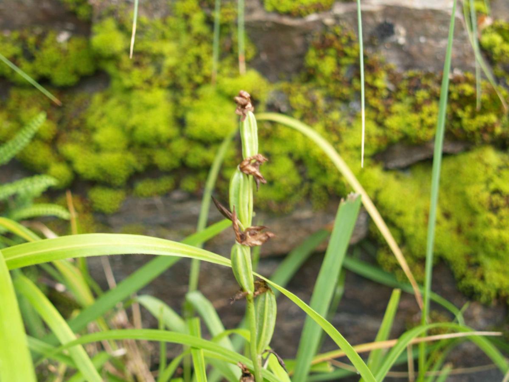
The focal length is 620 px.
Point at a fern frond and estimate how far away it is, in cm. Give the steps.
Position in the image: (40, 212)
Endpoints: (9, 214), (68, 211)
Size in pixels = sqrt((68 - 9)^2 + (214 - 211)^2) = 59 px
Physical size ≈ 2.7 cm
Depth = focal length * physical size / size in pixels = 620 * 2.7 / 59 = 28.4 cm
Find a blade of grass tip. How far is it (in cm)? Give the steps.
Position in the image: (353, 184)
Endpoints: (274, 112), (422, 306)
Size in pixels = sqrt((422 - 274)^2 + (306 - 112)^2) = 244 px
Physical size ≈ 10.1 cm
Depth = focal length * physical size / size in pixels = 620 * 10.1 / 244 = 25.7 cm
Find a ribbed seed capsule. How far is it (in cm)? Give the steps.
Position in the image: (265, 319)
Endpoints: (261, 353), (269, 288)
Size in pixels = sqrt((269 - 261)^2 + (353 - 288)^2) = 65 px
Physical size ≈ 1.9 cm
Depth = focal length * physical size / size in pixels = 620 * 1.9 / 65 = 18.1 cm
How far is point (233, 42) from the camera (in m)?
0.319
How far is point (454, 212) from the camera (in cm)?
31.8
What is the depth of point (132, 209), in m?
0.322
